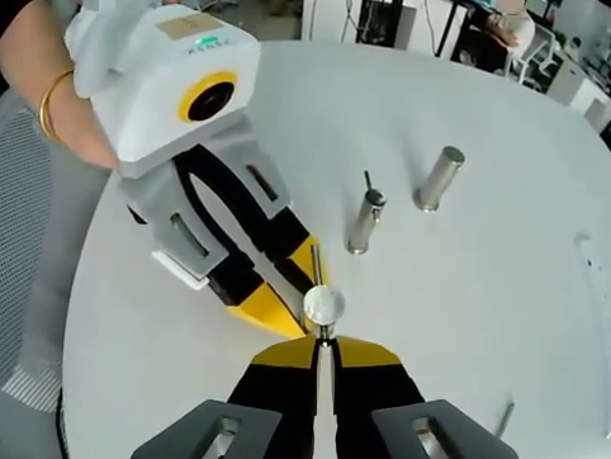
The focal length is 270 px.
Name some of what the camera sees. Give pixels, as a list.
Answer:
- loose cotter pin [502, 419]

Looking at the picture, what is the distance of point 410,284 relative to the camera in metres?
0.193

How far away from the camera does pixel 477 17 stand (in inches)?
53.35

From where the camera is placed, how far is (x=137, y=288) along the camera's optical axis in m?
0.181

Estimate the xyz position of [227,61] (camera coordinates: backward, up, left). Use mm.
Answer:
(-79, 60, 28)

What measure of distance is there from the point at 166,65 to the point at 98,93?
48 mm

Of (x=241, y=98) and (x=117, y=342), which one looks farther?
(x=117, y=342)

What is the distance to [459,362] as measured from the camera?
6.31 inches

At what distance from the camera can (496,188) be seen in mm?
249

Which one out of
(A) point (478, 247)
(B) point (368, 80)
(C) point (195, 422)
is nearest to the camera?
(C) point (195, 422)

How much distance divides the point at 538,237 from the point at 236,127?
12.53 inches

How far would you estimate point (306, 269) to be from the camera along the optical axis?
5.99 inches

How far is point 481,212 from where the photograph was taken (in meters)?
0.230

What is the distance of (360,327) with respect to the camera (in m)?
0.176

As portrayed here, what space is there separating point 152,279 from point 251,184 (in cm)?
11.9

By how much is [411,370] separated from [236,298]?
131 mm

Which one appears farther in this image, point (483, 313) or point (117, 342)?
point (483, 313)

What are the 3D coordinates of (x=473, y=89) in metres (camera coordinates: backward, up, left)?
(-0.374, 0.256, -0.310)
